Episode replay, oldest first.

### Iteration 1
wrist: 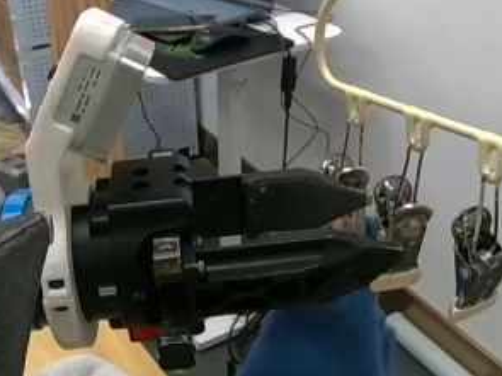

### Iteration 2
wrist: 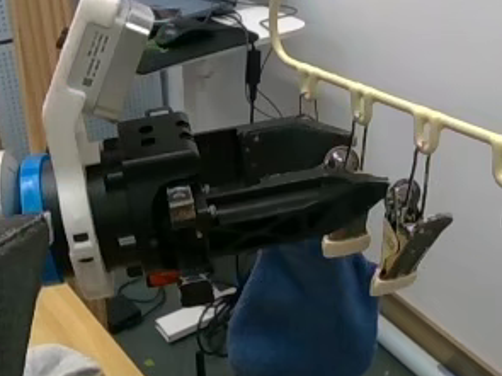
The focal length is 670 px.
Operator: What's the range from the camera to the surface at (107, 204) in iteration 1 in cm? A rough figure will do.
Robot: The depth is 23 centimeters.
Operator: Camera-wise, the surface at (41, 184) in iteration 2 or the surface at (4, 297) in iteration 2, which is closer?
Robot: The nearer one is the surface at (4, 297) in iteration 2.
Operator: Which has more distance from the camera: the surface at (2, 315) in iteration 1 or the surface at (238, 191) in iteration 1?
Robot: The surface at (238, 191) in iteration 1 is further.
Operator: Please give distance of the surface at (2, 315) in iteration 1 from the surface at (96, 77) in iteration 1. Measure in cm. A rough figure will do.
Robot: That's roughly 13 centimeters.
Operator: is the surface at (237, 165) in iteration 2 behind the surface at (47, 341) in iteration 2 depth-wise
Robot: no
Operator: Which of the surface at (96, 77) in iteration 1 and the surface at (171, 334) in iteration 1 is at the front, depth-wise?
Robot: Going with the surface at (96, 77) in iteration 1.
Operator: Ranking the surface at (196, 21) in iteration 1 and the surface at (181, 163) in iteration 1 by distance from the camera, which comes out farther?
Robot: The surface at (196, 21) in iteration 1 is the farther one.
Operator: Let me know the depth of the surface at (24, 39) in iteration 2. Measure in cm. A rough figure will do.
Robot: Looks like 49 centimeters.
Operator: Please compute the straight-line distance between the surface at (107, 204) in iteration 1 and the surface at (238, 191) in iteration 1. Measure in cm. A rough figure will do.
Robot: About 5 centimeters.
